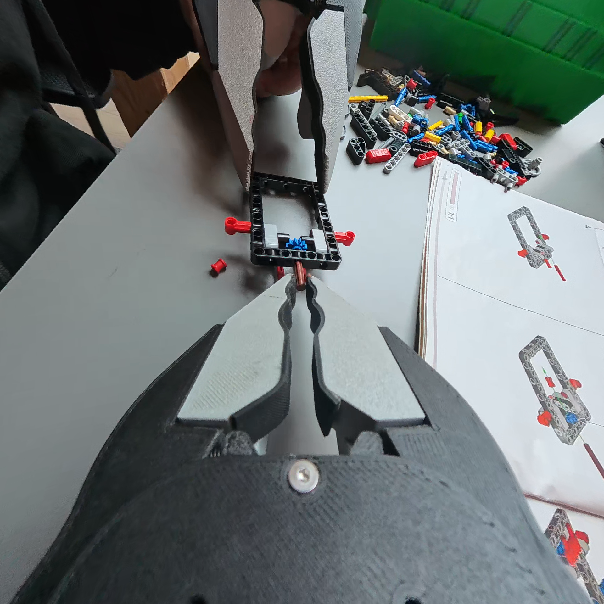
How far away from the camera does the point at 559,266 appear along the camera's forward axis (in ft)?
0.737

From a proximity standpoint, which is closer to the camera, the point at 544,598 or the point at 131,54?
the point at 544,598

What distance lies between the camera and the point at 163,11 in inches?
8.19

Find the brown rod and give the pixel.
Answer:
(299, 276)

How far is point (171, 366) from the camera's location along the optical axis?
0.258 ft

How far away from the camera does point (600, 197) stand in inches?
10.91

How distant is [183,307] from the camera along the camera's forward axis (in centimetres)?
15.8

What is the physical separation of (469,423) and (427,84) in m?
0.361

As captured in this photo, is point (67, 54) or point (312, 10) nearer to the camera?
point (312, 10)

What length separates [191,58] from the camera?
86.2cm

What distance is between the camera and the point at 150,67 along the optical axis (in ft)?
0.803

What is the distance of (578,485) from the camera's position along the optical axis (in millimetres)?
147

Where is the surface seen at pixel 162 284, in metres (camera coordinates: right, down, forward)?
(-0.088, -0.011, 0.161)

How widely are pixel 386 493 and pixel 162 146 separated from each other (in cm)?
25.6

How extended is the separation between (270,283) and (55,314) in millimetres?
124

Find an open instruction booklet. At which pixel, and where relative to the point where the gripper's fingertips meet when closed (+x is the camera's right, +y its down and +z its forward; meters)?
[506,310], offset (0.158, 0.021, 0.043)

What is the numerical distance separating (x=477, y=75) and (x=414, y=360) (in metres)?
0.400

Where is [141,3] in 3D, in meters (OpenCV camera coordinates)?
(-0.129, -0.240, 0.204)

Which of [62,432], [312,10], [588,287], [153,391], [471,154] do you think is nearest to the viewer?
[153,391]

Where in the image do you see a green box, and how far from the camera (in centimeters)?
(490,49), 27.7 centimeters
